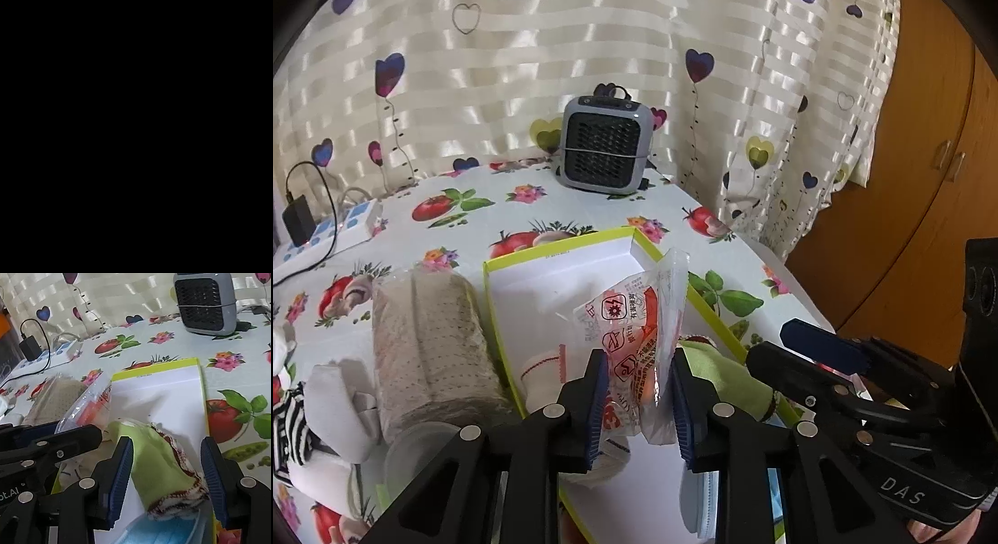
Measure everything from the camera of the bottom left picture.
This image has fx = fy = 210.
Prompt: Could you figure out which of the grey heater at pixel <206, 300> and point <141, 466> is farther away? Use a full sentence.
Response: Of the two, the grey heater at pixel <206, 300> and point <141, 466>, the farther is the grey heater at pixel <206, 300>.

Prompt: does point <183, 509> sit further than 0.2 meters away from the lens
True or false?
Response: False.

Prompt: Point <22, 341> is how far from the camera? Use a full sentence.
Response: Point <22, 341> lies at roughly 0.533 meters from the camera.

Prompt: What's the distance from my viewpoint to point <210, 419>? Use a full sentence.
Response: The depth of point <210, 419> is 0.228 meters.

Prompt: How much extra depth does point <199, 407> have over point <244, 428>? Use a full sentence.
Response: The front-to-back separation from point <244, 428> back to point <199, 407> is 0.043 meters.

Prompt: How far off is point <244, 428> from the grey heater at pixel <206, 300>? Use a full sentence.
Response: The distance from the grey heater at pixel <206, 300> to point <244, 428> is 0.229 meters.

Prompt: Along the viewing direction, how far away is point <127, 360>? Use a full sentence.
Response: From the lens, point <127, 360> is about 0.401 meters away.

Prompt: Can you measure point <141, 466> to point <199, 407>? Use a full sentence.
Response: Measured in 3D, the distance from point <141, 466> to point <199, 407> is 0.128 meters.

